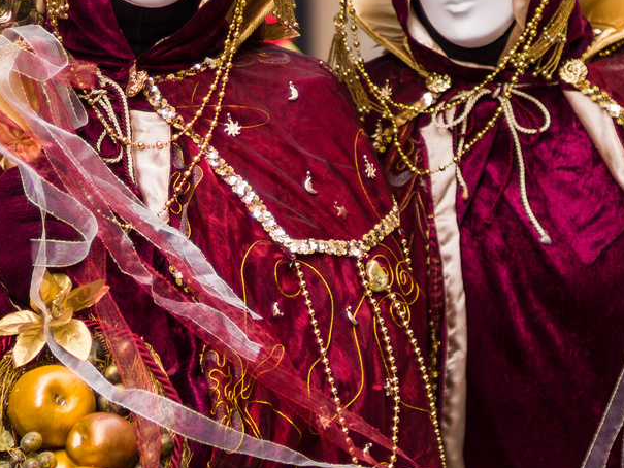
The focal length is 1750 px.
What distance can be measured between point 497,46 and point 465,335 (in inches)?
20.3

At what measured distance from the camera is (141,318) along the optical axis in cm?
256

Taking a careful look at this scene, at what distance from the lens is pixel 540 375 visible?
2980mm

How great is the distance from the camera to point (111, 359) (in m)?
2.38

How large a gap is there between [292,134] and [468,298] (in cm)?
47

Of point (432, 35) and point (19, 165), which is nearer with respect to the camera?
point (19, 165)

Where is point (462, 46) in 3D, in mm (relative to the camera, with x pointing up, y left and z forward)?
(326, -262, 3032)

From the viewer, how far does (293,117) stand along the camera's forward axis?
8.95 feet

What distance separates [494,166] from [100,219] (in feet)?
2.72

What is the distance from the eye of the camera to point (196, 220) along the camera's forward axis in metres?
2.61

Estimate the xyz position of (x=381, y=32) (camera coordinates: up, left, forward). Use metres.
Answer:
(0.37, -0.13, 3.17)

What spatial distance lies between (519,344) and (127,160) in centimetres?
78

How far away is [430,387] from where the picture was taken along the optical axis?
113 inches

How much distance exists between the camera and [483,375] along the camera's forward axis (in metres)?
2.98

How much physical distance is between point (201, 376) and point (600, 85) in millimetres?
968

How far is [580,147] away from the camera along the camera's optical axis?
3021 millimetres

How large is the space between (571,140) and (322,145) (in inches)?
20.9

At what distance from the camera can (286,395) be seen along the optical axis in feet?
8.18

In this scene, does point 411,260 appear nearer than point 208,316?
No

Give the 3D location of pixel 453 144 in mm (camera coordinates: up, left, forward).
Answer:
(155, -245, 3025)

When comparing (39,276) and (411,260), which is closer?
(39,276)
